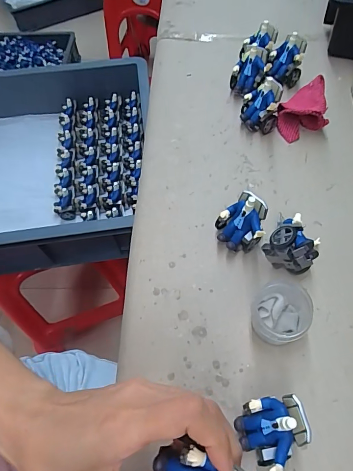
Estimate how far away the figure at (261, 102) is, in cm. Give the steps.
Edge pixels: (267, 77), (254, 131)
Real size ≈ 7.3 cm
Apparent size = √((267 - 254)² + (131 - 77)²) = 56 px
Focal length ≈ 350 px
Depth = focal length · real size / apparent size = 350 · 7.3 / 56 = 45.6 cm
